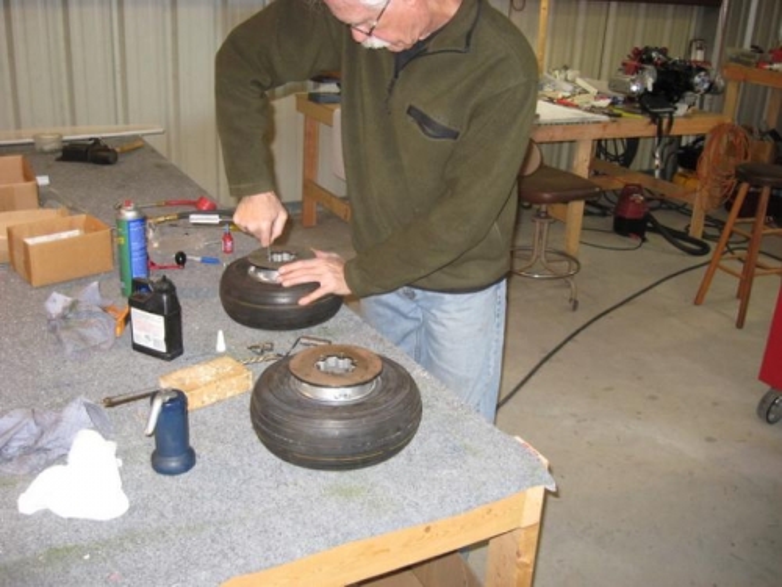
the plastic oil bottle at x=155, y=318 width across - 0.4 feet
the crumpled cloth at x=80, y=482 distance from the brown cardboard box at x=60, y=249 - 3.7 feet
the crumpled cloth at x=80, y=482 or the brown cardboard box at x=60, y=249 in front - The crumpled cloth
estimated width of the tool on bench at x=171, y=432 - 0.3 feet
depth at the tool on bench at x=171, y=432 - 8.4 feet
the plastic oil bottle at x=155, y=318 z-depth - 9.7 feet
